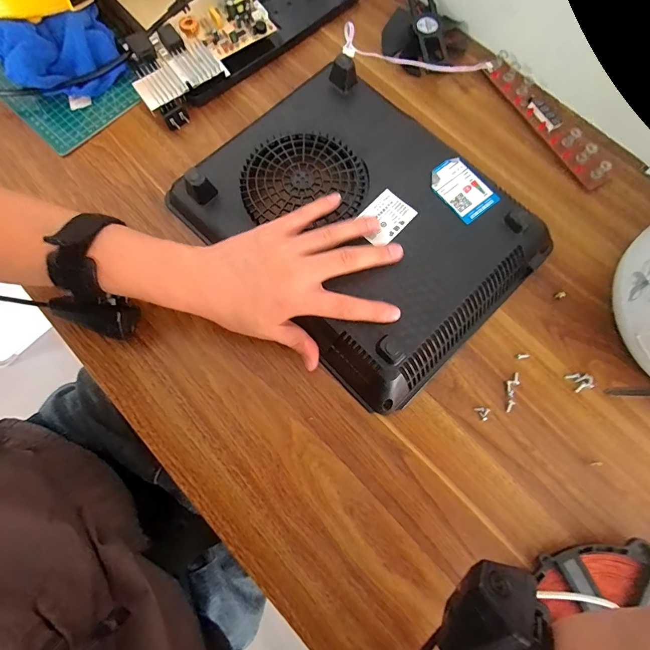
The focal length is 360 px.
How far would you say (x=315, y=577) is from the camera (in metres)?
0.309

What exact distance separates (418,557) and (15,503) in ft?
0.991

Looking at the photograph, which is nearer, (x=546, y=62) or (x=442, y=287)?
(x=442, y=287)

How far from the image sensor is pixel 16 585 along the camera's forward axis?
207 mm

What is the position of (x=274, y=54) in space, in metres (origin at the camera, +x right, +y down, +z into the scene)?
(-0.062, -0.334, 0.450)

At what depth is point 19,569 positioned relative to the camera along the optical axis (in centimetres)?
21.2

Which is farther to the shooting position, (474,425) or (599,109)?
(599,109)

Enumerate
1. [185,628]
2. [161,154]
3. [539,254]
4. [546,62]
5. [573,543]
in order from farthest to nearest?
[546,62]
[161,154]
[539,254]
[573,543]
[185,628]

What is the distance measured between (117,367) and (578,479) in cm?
44.7

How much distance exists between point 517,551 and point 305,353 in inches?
9.93

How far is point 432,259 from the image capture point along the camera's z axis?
35.0 cm

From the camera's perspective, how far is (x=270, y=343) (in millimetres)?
366

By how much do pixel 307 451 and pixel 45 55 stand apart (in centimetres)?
51.7

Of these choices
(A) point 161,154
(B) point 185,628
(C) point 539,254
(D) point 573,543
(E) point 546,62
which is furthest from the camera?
(E) point 546,62

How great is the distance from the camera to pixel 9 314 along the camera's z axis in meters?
1.005

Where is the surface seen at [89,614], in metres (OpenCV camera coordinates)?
(-0.146, 0.180, 0.227)

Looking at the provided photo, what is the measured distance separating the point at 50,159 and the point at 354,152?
0.344 metres

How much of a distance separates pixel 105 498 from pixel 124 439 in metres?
0.064

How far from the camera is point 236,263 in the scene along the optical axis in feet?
0.996

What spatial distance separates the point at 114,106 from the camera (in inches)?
17.16

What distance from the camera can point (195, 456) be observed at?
1.099 ft

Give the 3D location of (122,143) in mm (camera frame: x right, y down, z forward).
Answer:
(-236, -211, 425)

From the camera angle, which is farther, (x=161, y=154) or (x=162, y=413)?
(x=161, y=154)
